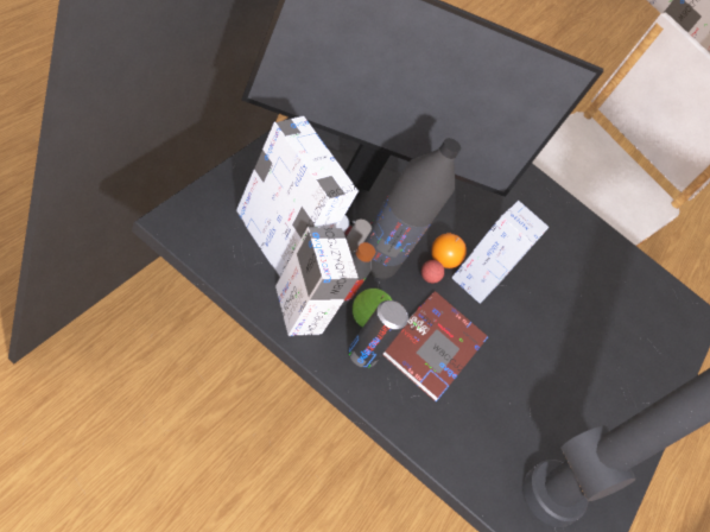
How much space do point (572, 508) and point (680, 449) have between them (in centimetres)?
140.2

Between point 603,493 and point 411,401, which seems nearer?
point 603,493

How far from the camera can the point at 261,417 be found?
2132 mm

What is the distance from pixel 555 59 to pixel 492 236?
32.3cm

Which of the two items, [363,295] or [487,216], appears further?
[487,216]

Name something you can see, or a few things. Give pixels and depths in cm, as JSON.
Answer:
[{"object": "can", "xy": [378, 334], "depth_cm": 134.4}, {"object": "book", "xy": [435, 346], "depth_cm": 149.3}, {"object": "bottle", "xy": [412, 207], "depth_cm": 140.4}, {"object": "box", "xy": [500, 251], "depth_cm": 151.8}]

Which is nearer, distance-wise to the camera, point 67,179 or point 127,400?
point 67,179

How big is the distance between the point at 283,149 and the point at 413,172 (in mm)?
213

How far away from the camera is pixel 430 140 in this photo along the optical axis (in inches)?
60.26

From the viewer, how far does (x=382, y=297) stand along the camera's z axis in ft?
4.69

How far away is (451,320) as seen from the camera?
60.77 inches

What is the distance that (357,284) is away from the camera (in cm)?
143.8

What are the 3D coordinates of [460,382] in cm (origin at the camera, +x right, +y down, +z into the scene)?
(18.2, 20.3, 148.0)

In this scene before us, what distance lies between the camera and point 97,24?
129.9 cm

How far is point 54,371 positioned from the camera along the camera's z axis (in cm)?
200.0

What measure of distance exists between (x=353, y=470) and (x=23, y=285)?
912 millimetres

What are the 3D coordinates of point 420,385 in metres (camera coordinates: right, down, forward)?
(0.111, 0.201, 1.440)

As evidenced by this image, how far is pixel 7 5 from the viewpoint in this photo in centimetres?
263.0
